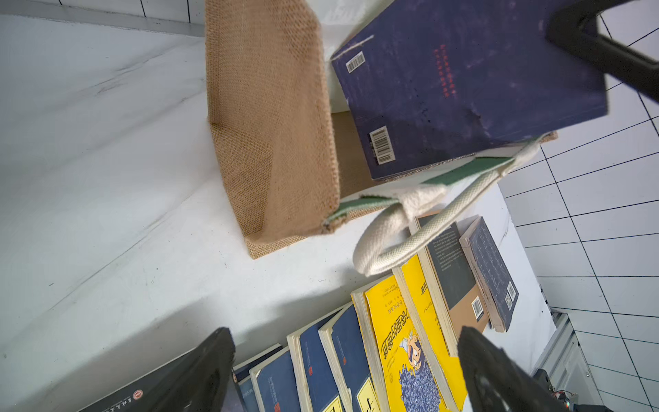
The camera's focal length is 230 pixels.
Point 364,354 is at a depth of 28.7 cm.
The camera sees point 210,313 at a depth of 25.2 cm.
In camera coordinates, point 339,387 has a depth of 25.5 cm.
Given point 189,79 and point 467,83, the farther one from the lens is point 189,79.
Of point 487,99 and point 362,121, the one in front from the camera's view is point 487,99.
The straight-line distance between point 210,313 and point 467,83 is 33.1 cm.
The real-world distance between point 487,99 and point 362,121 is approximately 14.1 cm.
